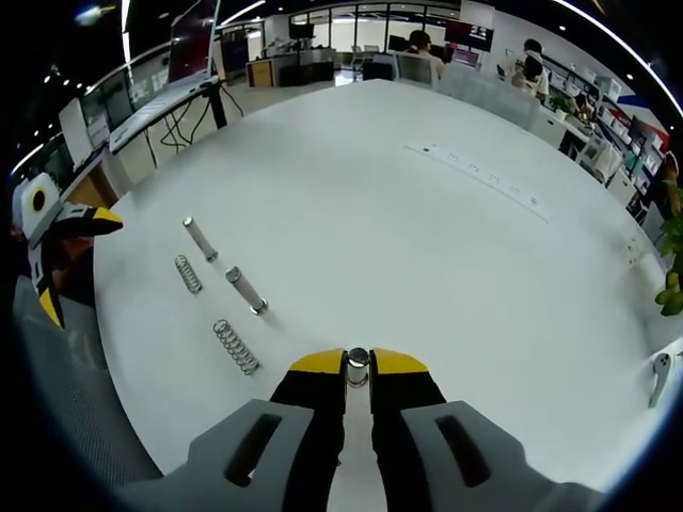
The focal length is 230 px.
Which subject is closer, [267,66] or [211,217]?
[211,217]

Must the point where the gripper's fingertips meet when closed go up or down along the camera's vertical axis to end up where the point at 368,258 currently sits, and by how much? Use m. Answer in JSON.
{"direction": "up", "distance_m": 0.054}

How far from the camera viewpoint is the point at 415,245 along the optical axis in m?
0.231

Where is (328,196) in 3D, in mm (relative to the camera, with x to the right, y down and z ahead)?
(-29, -68, 278)

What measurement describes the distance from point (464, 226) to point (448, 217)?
0.024m

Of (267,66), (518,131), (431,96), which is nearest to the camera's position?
(518,131)

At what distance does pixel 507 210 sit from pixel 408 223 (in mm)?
171

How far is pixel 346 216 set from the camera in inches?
10.12

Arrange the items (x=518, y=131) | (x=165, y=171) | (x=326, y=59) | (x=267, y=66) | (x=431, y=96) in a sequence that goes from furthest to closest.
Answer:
(x=326, y=59), (x=267, y=66), (x=431, y=96), (x=518, y=131), (x=165, y=171)

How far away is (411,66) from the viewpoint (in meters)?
1.572

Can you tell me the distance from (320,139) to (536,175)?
18.70 inches

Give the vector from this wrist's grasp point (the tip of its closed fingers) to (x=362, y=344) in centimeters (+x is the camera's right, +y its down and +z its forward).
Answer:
(0.5, 1.2, 4.4)

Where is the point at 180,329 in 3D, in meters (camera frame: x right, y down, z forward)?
(-0.167, 0.077, 0.166)

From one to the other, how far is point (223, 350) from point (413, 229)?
0.745 feet

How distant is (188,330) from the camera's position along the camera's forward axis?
16.7cm

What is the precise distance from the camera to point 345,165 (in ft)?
1.061

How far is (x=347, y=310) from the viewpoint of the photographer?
18.8 cm

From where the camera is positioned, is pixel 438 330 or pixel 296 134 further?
pixel 296 134

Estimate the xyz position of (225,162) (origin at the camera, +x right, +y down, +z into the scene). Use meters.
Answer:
(-0.229, -0.162, 0.346)

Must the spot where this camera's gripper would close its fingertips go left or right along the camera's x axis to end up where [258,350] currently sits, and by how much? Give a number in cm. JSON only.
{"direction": "left", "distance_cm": 8.0}

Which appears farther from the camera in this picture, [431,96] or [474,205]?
[431,96]

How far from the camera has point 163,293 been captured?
0.615 feet

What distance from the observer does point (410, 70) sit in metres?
1.619

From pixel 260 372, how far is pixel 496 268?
0.254 meters

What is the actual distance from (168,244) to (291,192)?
0.188m

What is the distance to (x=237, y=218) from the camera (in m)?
0.256

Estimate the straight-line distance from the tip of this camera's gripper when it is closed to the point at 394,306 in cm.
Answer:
7.4
